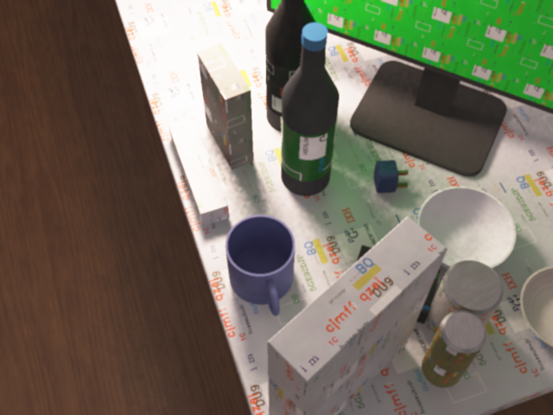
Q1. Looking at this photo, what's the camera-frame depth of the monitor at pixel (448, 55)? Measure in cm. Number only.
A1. 103.5

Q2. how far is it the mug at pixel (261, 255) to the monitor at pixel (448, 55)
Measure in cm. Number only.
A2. 39.3

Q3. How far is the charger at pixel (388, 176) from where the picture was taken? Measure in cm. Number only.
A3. 105.3

